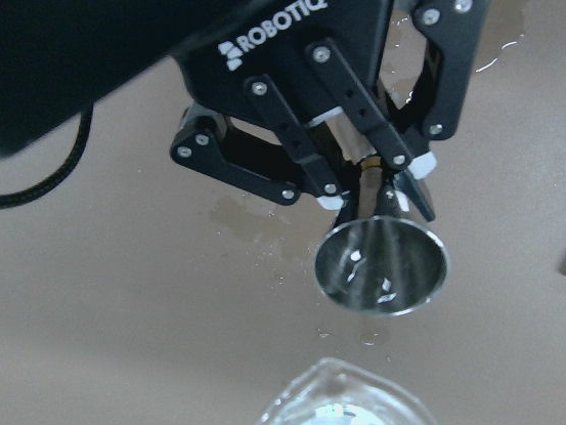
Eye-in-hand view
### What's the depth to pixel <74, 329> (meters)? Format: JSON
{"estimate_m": 0.49}

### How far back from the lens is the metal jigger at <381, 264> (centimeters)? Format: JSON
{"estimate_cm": 18}

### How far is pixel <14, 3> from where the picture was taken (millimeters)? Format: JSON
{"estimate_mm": 111}

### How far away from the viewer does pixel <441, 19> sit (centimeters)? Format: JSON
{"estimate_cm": 15}

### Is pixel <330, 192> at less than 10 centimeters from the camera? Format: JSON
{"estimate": false}

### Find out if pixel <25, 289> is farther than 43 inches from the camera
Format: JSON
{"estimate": false}

